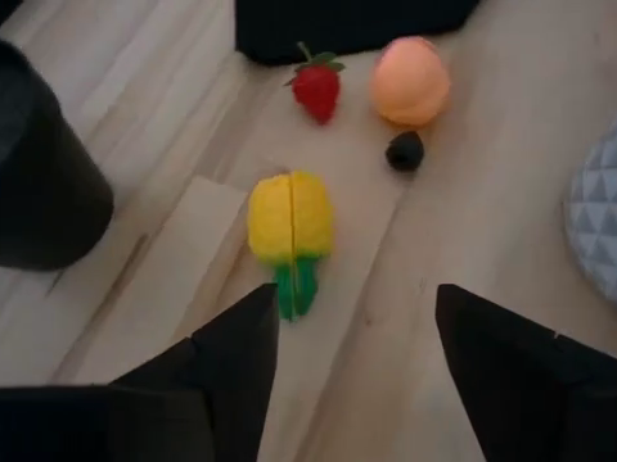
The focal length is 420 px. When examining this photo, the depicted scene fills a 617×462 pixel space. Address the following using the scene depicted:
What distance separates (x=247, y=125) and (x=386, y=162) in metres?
0.103

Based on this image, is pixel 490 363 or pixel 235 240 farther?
pixel 235 240

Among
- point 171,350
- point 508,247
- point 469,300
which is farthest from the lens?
point 508,247

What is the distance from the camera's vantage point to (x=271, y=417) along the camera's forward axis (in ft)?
0.729

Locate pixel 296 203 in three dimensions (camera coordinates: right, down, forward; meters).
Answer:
(-0.006, -0.015, 0.221)

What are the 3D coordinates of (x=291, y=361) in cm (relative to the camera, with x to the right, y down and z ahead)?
(-1.0, 7.3, 23.2)

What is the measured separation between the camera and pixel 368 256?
0.248 metres

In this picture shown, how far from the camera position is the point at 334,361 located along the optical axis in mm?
229

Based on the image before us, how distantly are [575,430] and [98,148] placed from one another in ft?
1.082

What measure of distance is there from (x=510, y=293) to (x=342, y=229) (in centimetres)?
10.3

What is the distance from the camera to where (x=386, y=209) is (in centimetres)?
25.8

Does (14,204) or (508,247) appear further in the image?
(508,247)

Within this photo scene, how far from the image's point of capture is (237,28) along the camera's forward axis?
330 millimetres

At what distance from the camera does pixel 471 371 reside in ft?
0.283

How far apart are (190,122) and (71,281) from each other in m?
0.135

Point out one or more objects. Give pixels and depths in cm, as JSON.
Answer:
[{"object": "peach", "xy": [410, 80], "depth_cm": 24.2}, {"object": "strawberry", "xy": [316, 90], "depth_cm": 27.2}]

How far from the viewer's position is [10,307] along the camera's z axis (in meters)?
0.270

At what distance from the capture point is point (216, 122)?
0.303 metres
